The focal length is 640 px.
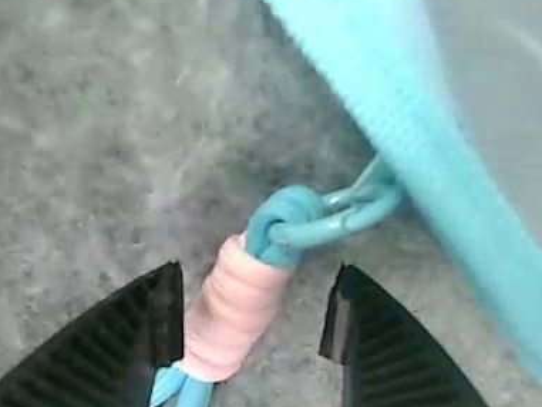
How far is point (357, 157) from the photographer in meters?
0.15

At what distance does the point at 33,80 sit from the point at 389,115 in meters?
0.07

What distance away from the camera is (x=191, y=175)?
14.6 centimetres

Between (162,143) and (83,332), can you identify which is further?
(162,143)

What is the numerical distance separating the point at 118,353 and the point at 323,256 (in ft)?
0.21

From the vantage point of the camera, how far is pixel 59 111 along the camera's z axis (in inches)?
5.41

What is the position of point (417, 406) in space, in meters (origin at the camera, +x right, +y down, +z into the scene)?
(0.021, 0.030, 0.096)

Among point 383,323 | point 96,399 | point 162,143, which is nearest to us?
point 96,399

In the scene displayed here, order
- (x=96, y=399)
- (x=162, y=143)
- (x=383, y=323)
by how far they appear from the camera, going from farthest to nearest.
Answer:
(x=162, y=143) → (x=383, y=323) → (x=96, y=399)

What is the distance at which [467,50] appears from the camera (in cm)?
13.7

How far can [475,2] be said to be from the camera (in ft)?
0.43

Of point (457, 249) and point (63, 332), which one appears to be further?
point (457, 249)

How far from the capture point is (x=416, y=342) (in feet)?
0.37

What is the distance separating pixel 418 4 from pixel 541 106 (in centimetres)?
3.5

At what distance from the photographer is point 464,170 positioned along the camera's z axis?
5.12 inches

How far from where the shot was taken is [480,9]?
0.13m

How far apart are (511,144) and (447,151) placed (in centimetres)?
2.5

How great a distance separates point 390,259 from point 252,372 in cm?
4.7

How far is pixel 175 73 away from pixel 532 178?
83 millimetres

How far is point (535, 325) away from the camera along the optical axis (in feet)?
0.48

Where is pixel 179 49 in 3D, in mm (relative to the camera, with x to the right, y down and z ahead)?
(-19, -32, 133)

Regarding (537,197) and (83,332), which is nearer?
(83,332)

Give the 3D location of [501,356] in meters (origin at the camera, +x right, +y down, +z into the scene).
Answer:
(0.060, 0.040, 0.172)
